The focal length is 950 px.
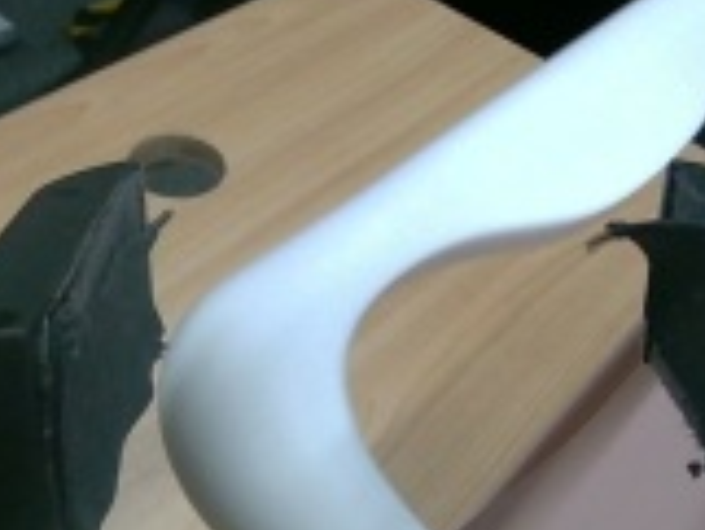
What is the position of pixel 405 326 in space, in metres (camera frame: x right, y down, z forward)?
(0.024, 0.028, 0.431)

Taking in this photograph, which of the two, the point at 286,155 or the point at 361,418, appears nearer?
the point at 361,418

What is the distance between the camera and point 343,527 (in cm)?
10.3

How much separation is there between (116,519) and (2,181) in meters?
0.192

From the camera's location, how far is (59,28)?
1.683 meters

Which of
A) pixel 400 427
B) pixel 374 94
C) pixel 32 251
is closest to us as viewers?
pixel 32 251

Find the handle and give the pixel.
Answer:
[510,173]

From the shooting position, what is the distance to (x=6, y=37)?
1.596 m

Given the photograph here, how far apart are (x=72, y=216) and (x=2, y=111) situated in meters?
1.525

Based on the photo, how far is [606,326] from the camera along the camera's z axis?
1.486 feet

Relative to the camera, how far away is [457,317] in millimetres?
441

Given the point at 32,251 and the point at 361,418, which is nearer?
the point at 32,251

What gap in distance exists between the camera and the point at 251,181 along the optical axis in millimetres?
484

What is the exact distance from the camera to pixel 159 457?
14.29 inches

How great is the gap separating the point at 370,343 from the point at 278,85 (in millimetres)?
192

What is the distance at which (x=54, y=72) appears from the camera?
1.596 meters

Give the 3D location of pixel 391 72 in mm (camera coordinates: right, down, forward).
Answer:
(24, -116, 574)

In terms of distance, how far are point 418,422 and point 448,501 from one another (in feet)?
0.123
